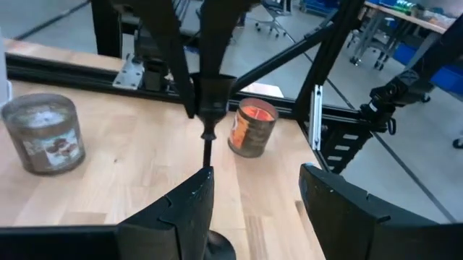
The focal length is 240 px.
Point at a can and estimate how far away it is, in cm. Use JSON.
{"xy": [39, 115], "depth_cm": 28.9}
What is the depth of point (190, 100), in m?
0.149
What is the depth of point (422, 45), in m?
3.475
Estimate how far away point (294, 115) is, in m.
0.606
